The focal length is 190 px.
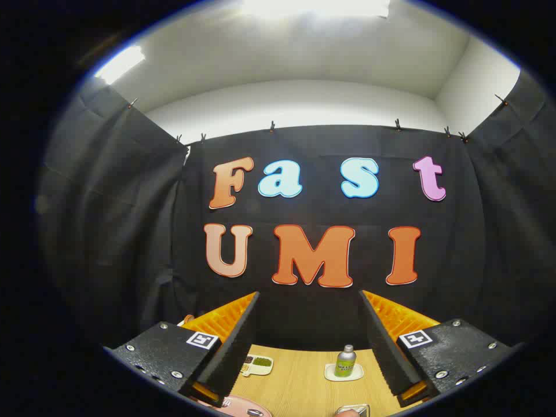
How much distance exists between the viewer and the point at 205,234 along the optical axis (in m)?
0.992

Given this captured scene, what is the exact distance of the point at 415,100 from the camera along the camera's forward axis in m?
1.316

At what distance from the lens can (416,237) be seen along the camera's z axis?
26.15 inches

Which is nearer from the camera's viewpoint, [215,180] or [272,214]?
[272,214]

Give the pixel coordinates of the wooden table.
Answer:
(302, 382)

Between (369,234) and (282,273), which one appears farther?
(282,273)

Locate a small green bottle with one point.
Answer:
(346, 362)

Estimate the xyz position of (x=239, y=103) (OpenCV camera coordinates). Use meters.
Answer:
(-0.463, -1.267, 1.698)

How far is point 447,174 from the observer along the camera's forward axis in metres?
0.682

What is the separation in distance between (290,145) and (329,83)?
1354 mm

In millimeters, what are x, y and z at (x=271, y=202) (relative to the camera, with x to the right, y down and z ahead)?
(-33, -34, 918)

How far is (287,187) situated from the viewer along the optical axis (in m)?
0.917

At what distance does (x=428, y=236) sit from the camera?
0.647 meters

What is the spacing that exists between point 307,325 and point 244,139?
1.225 metres

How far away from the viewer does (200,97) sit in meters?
1.938

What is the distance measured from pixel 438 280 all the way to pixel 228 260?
1.033m

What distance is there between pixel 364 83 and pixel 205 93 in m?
1.956

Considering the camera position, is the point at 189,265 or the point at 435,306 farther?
the point at 189,265

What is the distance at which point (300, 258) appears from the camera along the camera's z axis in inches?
31.34
